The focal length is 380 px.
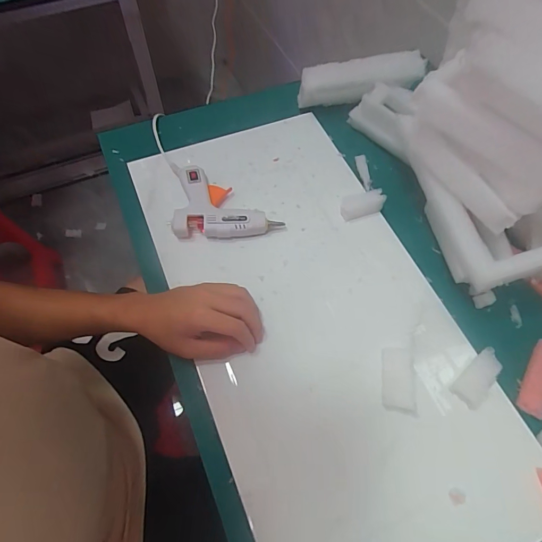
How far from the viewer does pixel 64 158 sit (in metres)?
1.491

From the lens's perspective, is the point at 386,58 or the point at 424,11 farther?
the point at 424,11

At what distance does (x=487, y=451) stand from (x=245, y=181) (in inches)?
16.90

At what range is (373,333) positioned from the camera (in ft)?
1.437

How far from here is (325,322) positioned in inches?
17.71

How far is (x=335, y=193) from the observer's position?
532 millimetres

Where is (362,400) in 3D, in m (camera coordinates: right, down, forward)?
(0.098, 0.139, 0.412)

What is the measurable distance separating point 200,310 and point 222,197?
0.203 metres

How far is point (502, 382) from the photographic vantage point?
0.436 meters

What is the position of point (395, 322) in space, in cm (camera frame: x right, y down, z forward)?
(14.4, 5.9, 44.5)

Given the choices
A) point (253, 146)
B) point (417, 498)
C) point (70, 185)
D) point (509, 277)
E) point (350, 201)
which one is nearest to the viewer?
point (417, 498)

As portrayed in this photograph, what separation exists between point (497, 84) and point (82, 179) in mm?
1490

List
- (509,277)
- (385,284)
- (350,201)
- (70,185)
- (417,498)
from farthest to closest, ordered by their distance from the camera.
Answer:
(70,185) > (350,201) > (385,284) > (509,277) > (417,498)

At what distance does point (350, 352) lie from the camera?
1.416ft

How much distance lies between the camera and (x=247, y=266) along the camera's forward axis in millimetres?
485

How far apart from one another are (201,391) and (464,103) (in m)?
0.409

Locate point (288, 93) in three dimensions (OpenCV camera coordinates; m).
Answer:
(0.029, -0.294, 0.633)

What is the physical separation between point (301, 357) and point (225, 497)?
158mm

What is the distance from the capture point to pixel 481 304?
0.469 m

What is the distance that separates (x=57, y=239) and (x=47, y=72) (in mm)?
697

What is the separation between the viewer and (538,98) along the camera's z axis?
1.103 ft

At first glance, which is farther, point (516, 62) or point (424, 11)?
point (424, 11)

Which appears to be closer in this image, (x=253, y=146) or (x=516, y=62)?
(x=516, y=62)
